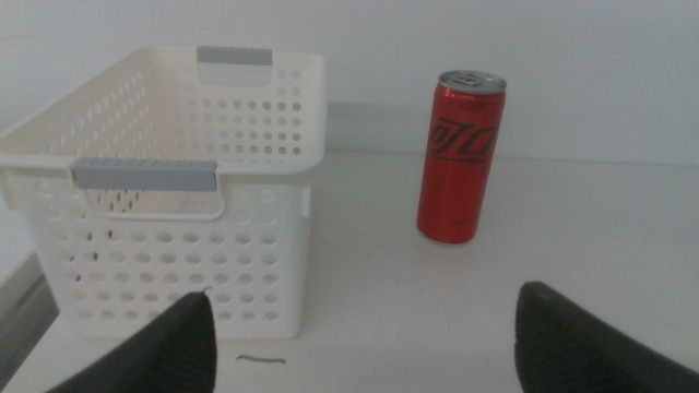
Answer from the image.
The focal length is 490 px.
Q1. How far in front of the tool tip does the white dustbin at (164,236) sit along the tool axis, ignoring sideways offset (meters)?
A1. 0.165

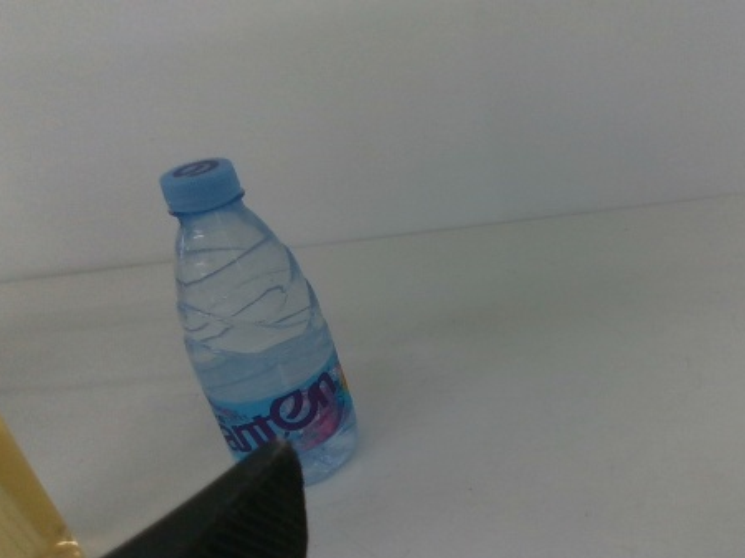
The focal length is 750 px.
Q2. How far in front of the tool tip does the yellow bottle at (2,495) sit along the tool axis, ignoring sideways offset (meters)?
A2. 0.173

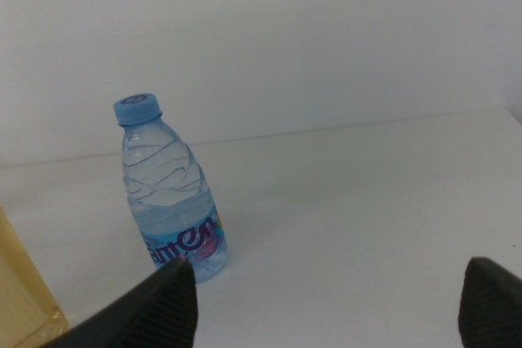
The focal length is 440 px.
Q3. How far in front of the tool tip does the juice bottle at (15,284) sit along the tool axis, ignoring sideways offset (meters)?
A3. 0.171

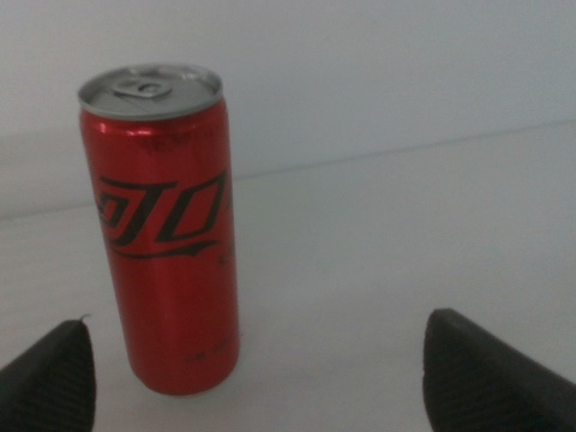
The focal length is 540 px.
Q4. How far in front of the tool tip does the can sit along the tool axis, ignoring sideways offset (meters)?
A4. 0.085

